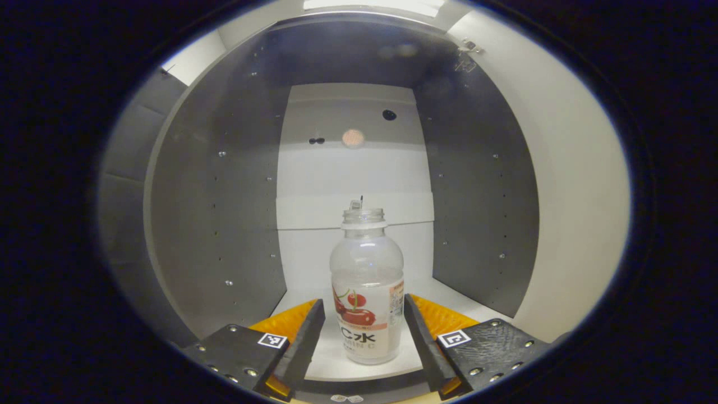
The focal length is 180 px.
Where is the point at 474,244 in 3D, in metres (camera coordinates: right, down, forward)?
(0.207, 0.082, 0.265)

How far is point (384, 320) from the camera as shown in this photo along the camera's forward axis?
11.6 centimetres

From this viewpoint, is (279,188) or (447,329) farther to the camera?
(279,188)

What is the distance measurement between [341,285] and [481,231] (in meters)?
0.254

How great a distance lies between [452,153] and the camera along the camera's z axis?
31.5cm

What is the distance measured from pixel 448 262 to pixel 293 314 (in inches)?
13.74

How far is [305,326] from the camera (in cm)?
9.5

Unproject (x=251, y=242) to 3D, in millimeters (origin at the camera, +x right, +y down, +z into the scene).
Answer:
(-165, 68, 236)

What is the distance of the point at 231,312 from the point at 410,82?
2.291 feet

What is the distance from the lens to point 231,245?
0.177 m

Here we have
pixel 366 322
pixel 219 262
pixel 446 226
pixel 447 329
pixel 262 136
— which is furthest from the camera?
pixel 446 226

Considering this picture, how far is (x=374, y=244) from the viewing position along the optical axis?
0.428 feet

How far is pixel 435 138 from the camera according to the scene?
37.2cm

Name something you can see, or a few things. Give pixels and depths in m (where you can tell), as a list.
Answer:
- cabinet [224, 196]: 0.171 m
- clear bottle [367, 297]

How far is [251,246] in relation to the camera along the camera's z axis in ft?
0.766

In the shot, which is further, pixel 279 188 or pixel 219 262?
pixel 279 188

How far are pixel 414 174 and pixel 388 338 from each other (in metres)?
0.392

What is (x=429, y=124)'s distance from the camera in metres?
0.385
